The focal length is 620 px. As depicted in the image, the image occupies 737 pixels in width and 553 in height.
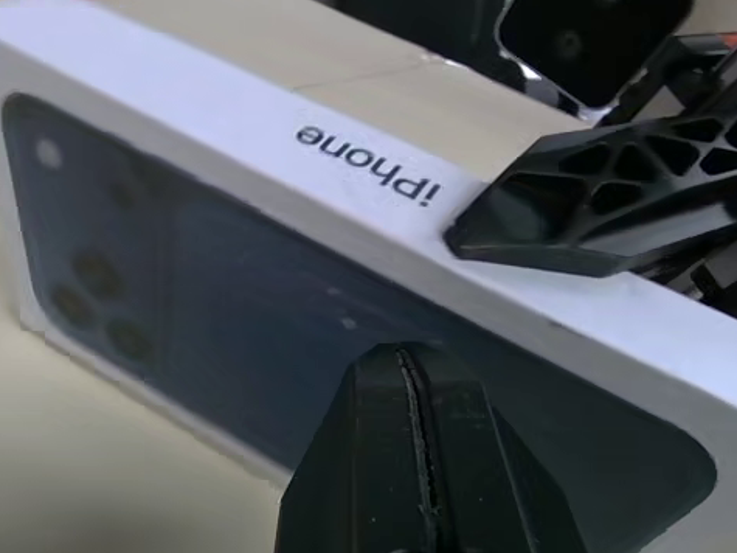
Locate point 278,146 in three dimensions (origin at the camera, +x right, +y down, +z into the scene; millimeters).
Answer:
(-19, -27, 126)

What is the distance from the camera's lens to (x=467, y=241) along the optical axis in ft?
0.357

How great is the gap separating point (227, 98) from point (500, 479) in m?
0.104

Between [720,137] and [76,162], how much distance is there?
141 mm

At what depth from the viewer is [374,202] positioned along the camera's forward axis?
0.391ft

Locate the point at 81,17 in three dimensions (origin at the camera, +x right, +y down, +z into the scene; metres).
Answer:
(-0.068, -0.062, 0.145)

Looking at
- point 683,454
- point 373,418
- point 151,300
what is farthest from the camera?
point 151,300

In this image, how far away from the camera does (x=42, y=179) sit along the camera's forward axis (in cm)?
15.1

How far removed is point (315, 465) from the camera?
6.7 centimetres

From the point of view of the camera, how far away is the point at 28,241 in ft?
0.560

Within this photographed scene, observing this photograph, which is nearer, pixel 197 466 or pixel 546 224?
pixel 546 224

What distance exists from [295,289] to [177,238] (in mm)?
32

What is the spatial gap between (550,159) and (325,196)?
0.043 m

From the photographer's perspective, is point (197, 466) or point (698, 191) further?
point (197, 466)

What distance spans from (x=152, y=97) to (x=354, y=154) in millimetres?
45

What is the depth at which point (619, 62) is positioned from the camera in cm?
16.5

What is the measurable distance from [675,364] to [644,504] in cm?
3.2

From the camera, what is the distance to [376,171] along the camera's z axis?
0.413ft

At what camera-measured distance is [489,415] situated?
7.1 cm

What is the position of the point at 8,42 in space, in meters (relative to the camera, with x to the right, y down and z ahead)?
(-0.079, -0.051, 0.132)

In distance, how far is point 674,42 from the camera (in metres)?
0.148

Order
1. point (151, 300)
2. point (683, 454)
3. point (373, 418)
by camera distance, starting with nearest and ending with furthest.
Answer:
point (373, 418) → point (683, 454) → point (151, 300)

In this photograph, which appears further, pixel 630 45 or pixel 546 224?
pixel 630 45
